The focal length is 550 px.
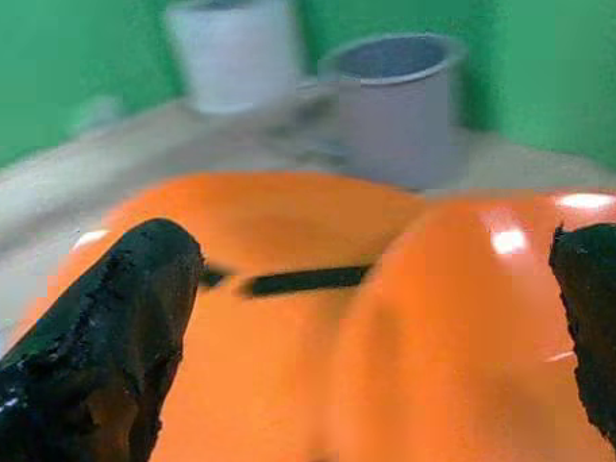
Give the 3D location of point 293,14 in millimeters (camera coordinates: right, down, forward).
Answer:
(-12, -177, 438)

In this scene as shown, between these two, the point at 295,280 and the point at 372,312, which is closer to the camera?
the point at 372,312

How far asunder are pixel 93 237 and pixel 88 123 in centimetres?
19.8

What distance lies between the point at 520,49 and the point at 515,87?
0.03 meters

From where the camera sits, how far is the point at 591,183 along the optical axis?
1.032 ft

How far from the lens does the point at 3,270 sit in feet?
1.15

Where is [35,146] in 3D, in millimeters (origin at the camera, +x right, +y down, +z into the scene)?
(-236, -74, 480)

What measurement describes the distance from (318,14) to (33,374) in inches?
18.10

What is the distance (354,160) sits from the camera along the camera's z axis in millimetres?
349

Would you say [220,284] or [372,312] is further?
[220,284]

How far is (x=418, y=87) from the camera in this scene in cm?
29.3

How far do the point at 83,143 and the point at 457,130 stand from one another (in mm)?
336

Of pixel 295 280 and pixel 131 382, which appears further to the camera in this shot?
pixel 295 280

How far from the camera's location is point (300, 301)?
271 mm

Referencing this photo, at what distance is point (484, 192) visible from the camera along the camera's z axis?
324 millimetres

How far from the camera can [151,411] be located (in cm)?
7.7

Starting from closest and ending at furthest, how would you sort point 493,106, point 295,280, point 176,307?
point 176,307
point 295,280
point 493,106

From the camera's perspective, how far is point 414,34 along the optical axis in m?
0.35

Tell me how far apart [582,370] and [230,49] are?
400mm

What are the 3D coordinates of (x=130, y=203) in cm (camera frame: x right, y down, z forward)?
(-11.3, -1.8, 35.2)

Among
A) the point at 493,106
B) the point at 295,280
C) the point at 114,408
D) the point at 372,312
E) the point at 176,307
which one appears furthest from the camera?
the point at 493,106

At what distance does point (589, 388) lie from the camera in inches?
3.45

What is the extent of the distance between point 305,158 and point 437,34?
0.12m
